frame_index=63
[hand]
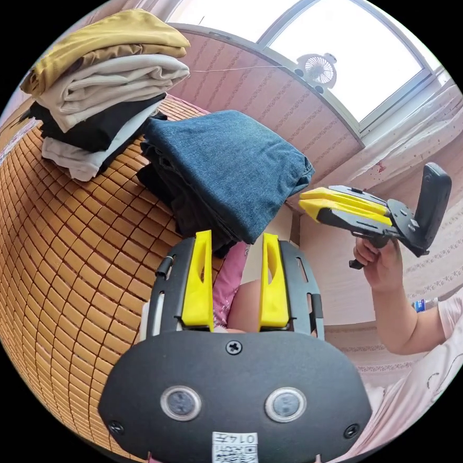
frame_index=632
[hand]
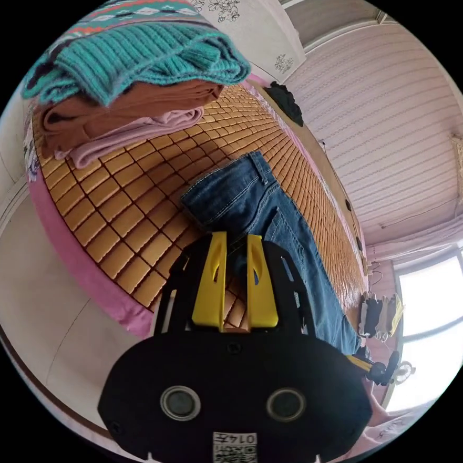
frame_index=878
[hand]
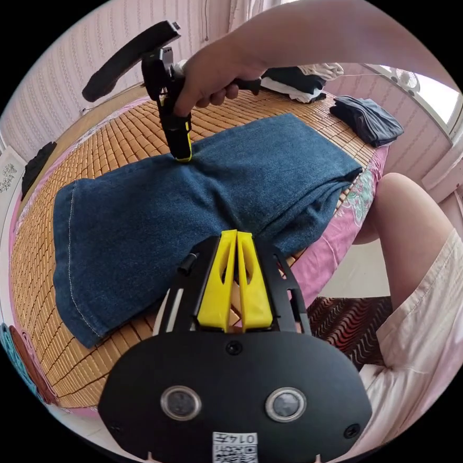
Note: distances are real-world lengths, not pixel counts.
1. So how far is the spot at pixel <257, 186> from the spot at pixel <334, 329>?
The 3D distance between the spot at pixel <257, 186> and the spot at pixel <334, 329> comes to 0.442 meters.
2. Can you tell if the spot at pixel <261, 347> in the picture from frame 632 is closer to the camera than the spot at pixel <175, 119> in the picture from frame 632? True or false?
True
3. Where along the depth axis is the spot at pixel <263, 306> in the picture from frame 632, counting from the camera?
The image puts the spot at pixel <263, 306> in the picture from frame 632 at a depth of 0.066 meters.
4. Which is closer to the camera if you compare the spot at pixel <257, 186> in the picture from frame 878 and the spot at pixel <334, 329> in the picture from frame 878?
In the comparison between the spot at pixel <257, 186> in the picture from frame 878 and the spot at pixel <334, 329> in the picture from frame 878, the closer to the camera is the spot at pixel <257, 186> in the picture from frame 878.
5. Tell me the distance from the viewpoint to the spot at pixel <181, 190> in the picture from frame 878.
Measured from the camera, the spot at pixel <181, 190> in the picture from frame 878 is 0.215 meters away.
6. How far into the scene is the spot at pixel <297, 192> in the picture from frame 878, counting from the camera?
The spot at pixel <297, 192> in the picture from frame 878 has a depth from the camera of 0.214 meters.
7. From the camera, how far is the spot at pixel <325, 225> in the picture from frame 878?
The range from the camera to the spot at pixel <325, 225> in the picture from frame 878 is 0.195 meters.
